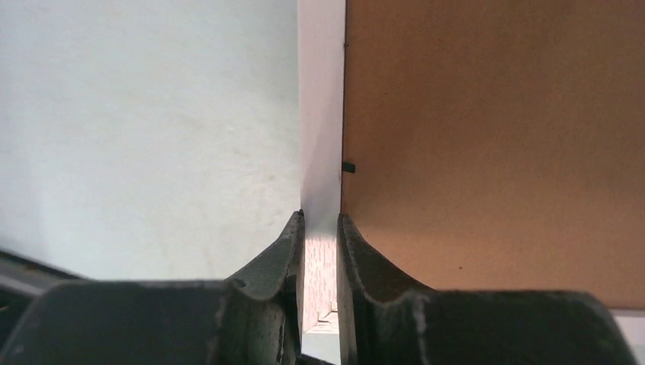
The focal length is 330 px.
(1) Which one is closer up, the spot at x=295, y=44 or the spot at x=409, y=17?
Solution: It looks like the spot at x=409, y=17 is nearer.
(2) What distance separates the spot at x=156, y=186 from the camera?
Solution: About 0.250 m from the camera.
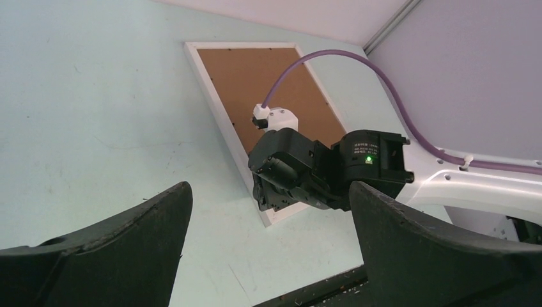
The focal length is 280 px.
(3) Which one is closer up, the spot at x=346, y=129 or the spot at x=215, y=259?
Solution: It looks like the spot at x=215, y=259 is nearer.
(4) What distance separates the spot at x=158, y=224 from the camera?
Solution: About 0.106 m from the camera.
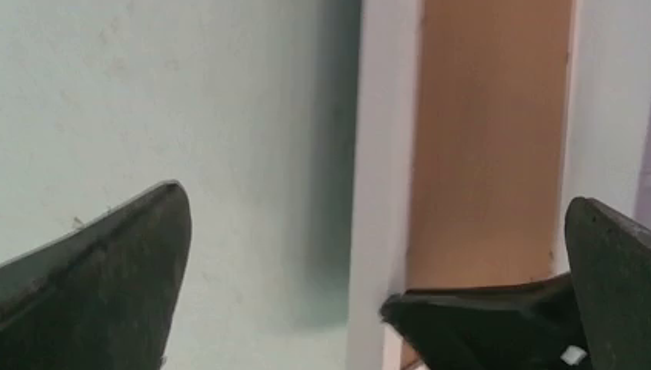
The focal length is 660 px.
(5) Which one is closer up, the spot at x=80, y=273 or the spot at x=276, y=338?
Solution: It looks like the spot at x=80, y=273 is nearer.
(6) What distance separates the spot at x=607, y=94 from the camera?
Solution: About 0.742 m from the camera.
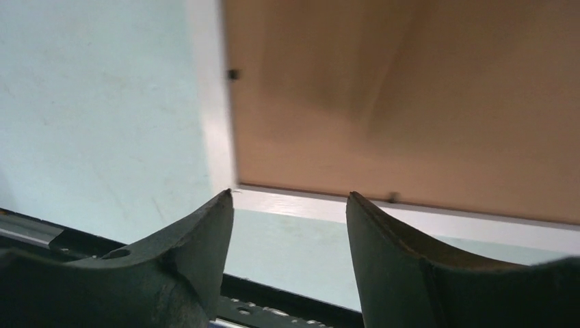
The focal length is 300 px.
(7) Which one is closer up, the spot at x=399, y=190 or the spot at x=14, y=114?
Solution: It looks like the spot at x=399, y=190 is nearer.
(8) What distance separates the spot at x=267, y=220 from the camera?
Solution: About 0.238 m from the camera.
